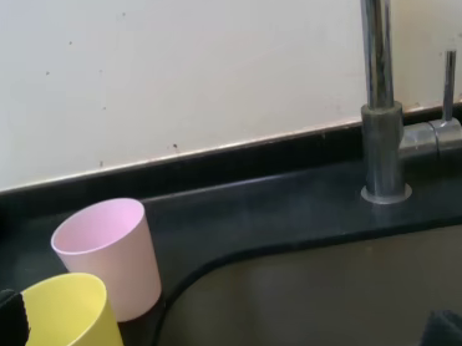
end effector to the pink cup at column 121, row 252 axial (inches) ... 6.8
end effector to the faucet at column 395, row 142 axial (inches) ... 11.0
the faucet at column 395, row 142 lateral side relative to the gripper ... right
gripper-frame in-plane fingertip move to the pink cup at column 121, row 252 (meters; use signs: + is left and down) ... (0.080, 0.117)
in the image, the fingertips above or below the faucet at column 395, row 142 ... below
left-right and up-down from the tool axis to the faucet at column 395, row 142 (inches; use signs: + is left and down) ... (-6.0, 2.8)
